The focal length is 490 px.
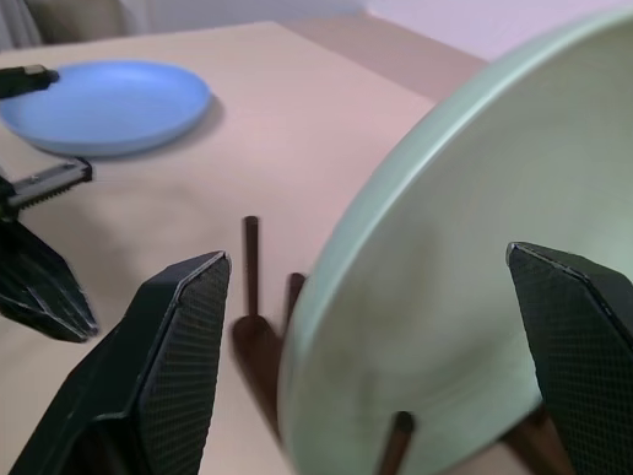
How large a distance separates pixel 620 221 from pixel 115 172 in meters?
0.368

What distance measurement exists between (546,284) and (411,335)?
8.6 centimetres

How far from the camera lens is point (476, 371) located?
0.206 meters

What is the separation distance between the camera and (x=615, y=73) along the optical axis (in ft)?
0.426

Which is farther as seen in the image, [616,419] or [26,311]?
[26,311]

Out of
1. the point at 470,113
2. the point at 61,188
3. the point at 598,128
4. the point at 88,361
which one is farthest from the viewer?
the point at 61,188

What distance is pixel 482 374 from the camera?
20.9cm

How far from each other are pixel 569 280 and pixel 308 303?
5.2 cm

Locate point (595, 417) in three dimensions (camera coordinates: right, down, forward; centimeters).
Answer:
(4.2, 2.7, 7.1)

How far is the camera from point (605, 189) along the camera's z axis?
184 mm

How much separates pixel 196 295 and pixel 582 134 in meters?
0.139

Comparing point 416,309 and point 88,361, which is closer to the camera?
point 88,361

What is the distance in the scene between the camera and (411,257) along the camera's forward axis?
5.44 inches

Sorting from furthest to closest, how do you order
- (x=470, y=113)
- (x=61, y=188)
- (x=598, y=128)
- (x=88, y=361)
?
(x=61, y=188)
(x=598, y=128)
(x=470, y=113)
(x=88, y=361)

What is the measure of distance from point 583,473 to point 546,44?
0.081 metres

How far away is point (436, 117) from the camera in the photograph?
98 mm

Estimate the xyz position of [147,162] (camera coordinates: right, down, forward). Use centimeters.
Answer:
(-14.8, -6.6, 42.6)

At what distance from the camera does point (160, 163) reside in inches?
16.78

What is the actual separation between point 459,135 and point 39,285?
0.593 ft

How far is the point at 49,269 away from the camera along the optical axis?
0.675 ft

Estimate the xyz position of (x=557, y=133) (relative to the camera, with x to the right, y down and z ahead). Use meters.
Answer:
(0.076, -0.033, 0.149)

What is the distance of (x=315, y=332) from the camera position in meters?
0.105
